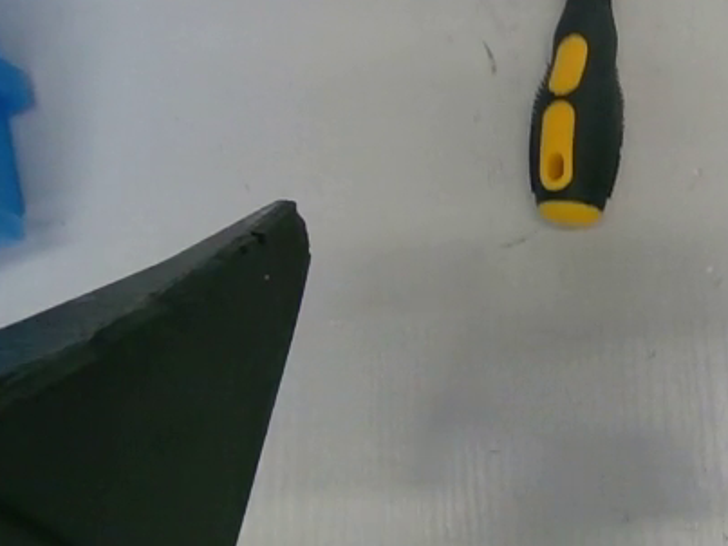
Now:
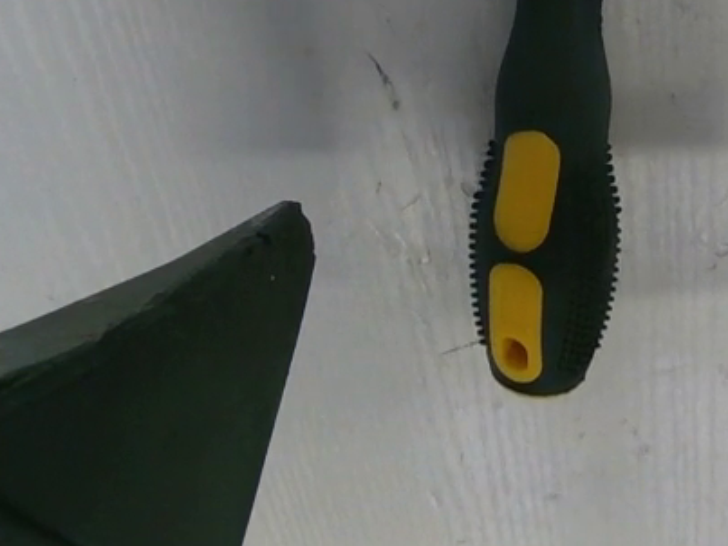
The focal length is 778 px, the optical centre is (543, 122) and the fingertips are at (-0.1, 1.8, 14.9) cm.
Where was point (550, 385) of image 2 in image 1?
[578, 193]
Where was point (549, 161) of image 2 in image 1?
[581, 49]
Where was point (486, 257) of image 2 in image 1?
[542, 105]
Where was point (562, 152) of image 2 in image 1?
[589, 48]
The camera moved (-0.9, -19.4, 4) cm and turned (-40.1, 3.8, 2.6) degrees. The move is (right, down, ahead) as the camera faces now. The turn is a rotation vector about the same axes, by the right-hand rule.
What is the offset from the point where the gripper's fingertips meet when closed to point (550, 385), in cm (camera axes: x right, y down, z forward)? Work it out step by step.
Match in image 1: (578, 193)
Lens distortion: small
Without the rotation = (578, 193) rotated by (40.1, -3.8, -2.6) degrees = (515, -421)
Shift in y = -421 − 385 = -806 px
Pixels from centre = -421 − 122 = -543 px
Depth = (focal length × move down − pixels from centre × move ahead) / shift = (778 × (-19.4) − (-543) × 4) / (-806) = (-15093.2 − (-2172)) / (-806) = -12921.2 / (-806) = 16.0 cm
Right of the camera = (x − centre x) × depth / focal length = (550 − 543) × 16.0 / 778 = 0.1 cm
Down from the camera = (y − centre y) × depth / focal length = (385 − 122) × 16.0 / 778 = 5.4 cm
Offset = (right, down, depth) − fingertips = (0.1, 5.4, 16.0) − (-0.1, 1.8, 14.9) = (0.2, 3.6, 1.1) cm
Would closing now pinch that exact spot? no
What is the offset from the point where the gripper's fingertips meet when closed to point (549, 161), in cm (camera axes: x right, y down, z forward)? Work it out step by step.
Match in image 1: (581, 49)
Lens distortion: small
Without the rotation = (581, 49) rotated by (40.1, -3.8, -2.6) degrees = (511, -669)
Shift in y = -669 − 161 = -830 px
Pixels from centre = -669 − 122 = -791 px
Depth = (focal length × move down − pixels from centre × move ahead) / shift = (778 × (-19.4) − (-791) × 4) / (-830) = (-15093.2 − (-3164)) / (-830) = -11929.2 / (-830) = 14.4 cm
Right of the camera = (x − centre x) × depth / focal length = (549 − 543) × 14.4 / 778 = 0.1 cm
Down from the camera = (y − centre y) × depth / focal length = (161 − 122) × 14.4 / 778 = 0.7 cm
Offset = (right, down, depth) − fingertips = (0.1, 0.7, 14.4) − (-0.1, 1.8, 14.9) = (0.2, -1.1, -0.5) cm
Would closing now pinch that exact spot? maybe
